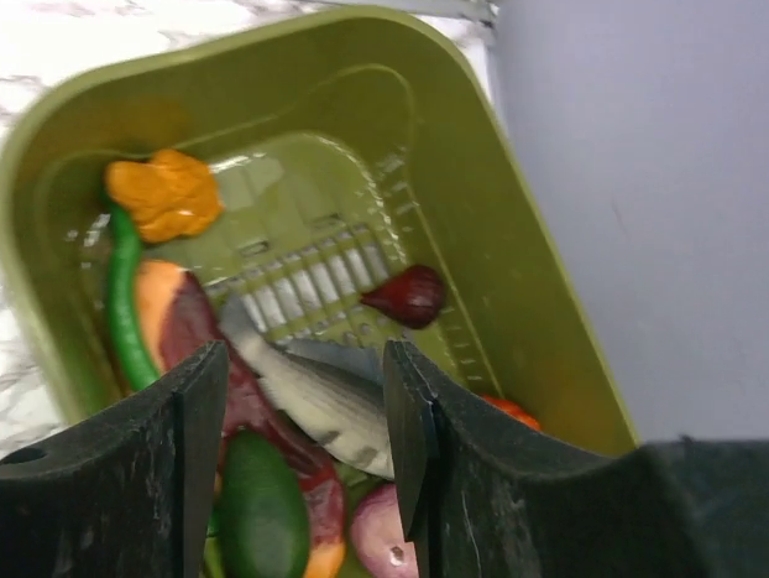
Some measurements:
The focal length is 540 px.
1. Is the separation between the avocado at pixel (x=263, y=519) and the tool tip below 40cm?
yes
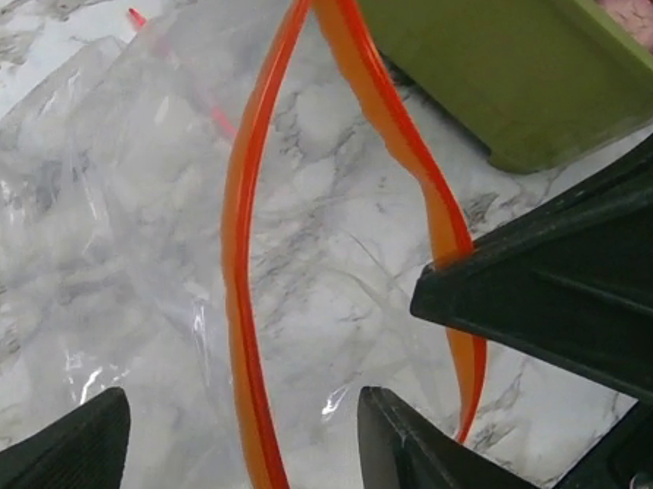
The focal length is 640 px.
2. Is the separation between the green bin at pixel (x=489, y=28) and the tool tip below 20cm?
no
